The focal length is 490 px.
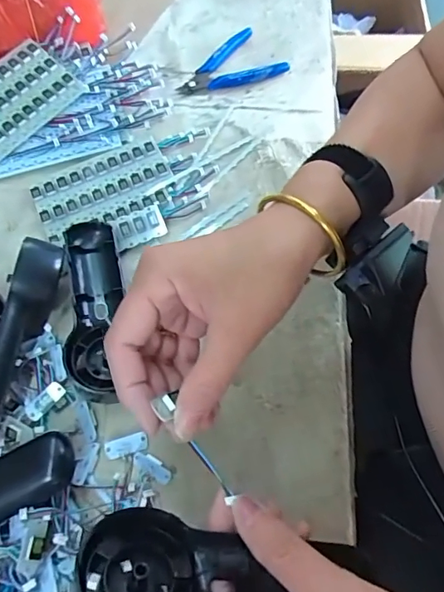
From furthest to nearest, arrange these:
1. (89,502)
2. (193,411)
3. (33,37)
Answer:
(33,37) > (89,502) > (193,411)

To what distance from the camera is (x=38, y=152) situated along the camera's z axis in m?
0.479

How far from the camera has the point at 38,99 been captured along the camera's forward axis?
0.488 meters

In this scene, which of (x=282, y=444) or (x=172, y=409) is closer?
(x=172, y=409)

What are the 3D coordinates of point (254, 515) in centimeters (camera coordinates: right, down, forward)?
(1.6, 11.0, 25.0)

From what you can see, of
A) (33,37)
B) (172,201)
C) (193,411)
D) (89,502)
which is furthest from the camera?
(33,37)

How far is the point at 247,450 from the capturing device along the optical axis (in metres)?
0.351

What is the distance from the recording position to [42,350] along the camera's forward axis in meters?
0.382

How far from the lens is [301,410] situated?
0.365 metres

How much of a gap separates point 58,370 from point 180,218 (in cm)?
16.7

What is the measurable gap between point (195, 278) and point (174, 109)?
0.323m

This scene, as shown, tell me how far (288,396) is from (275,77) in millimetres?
351

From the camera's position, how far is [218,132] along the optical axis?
1.634 feet

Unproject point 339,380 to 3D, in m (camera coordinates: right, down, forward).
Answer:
(0.088, 0.064, 0.374)

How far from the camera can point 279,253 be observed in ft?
0.856

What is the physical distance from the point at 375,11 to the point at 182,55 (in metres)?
1.152

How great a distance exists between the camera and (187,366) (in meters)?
0.303

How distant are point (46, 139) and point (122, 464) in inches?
12.62

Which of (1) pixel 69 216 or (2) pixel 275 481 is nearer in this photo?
(2) pixel 275 481

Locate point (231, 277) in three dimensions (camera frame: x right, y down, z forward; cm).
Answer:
(0.5, -1.0, 25.3)

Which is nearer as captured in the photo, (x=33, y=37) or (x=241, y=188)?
(x=241, y=188)

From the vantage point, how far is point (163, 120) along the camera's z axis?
49.3 cm

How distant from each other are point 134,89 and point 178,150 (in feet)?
0.288
